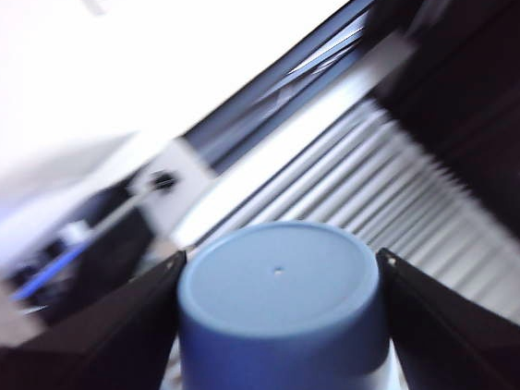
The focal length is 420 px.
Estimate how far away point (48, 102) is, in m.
0.910
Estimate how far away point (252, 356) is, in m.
0.095
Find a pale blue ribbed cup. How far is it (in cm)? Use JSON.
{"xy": [284, 317], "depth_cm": 9.8}
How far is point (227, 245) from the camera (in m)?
0.122
